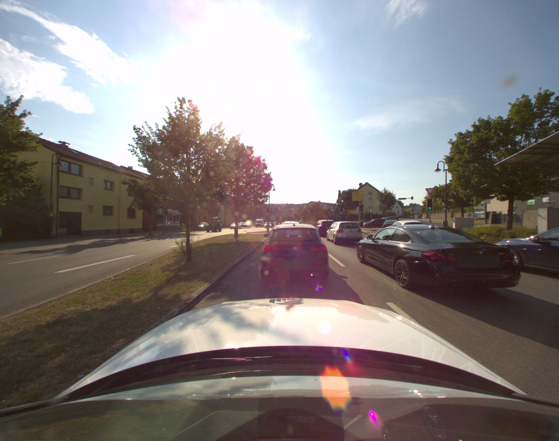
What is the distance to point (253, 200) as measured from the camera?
650 inches

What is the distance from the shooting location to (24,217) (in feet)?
51.7

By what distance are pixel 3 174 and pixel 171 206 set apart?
23.9 m

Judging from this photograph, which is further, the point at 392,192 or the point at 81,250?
the point at 392,192

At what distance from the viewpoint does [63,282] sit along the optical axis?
17.5 ft

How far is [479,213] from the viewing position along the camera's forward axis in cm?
3827

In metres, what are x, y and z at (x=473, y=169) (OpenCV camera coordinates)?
(11.16, -2.91, 12.28)

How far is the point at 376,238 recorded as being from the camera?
6544 mm

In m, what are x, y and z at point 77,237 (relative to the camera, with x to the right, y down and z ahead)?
(-18.73, 1.63, 19.02)

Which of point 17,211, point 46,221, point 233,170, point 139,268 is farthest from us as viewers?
point 46,221

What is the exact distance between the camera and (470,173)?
41.1ft

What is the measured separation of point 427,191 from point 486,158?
1219 cm

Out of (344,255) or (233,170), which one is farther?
(344,255)

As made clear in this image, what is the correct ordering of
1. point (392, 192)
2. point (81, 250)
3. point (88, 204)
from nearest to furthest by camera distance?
point (81, 250), point (88, 204), point (392, 192)

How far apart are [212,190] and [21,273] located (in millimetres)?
6358

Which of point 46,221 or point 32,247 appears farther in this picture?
point 46,221

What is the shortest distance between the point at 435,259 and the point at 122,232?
30.3 metres

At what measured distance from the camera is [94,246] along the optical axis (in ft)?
46.7

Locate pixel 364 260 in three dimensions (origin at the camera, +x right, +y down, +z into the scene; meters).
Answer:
(2.92, 1.44, 7.50)

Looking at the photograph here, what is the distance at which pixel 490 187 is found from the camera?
13597mm

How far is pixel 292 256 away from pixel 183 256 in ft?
17.8

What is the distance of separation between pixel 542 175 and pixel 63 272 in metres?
23.9

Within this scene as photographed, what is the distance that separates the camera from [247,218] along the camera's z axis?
7741 centimetres
